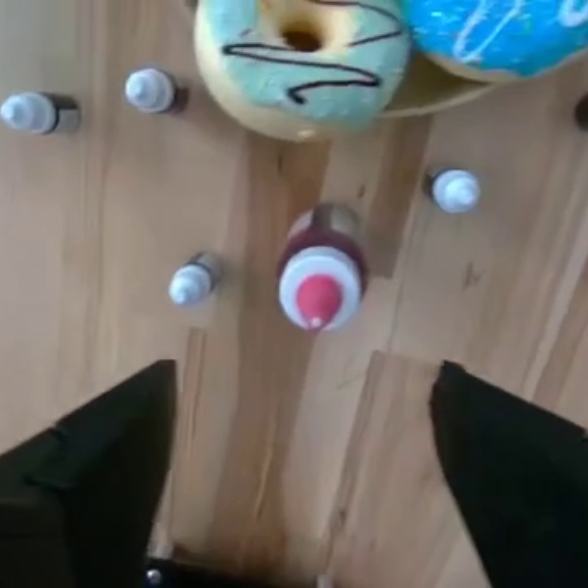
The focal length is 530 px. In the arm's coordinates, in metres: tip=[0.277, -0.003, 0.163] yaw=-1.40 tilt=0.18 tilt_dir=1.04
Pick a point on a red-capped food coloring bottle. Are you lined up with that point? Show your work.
Red-capped food coloring bottle: at (320, 280)
Where the gripper would land: (324, 312)
Gap right in the image ≈ -0.001 m
Gap up in the image ≈ 0.009 m
Image right, in the arm's axes = (cos(yaw), sin(yaw)) = (cos(-1.40), sin(-1.40)) = (0.170, -0.985)
Image up, in the arm's axes = (-sin(yaw), cos(yaw)) = (0.985, 0.170)
Move = gap right × image right + gap up × image up = -0.001 × (0.170, -0.985) + 0.009 × (0.985, 0.170) = (0.009, 0.003) m
New position = tip + move = (0.277, -0.003) + (0.009, 0.003) = (0.286, 0.000) m
Distance to move = √(0.009² + 0.003²) = 0.009 m
Lined up (within 0.02 m)? 0.009 < 0.02, so yes
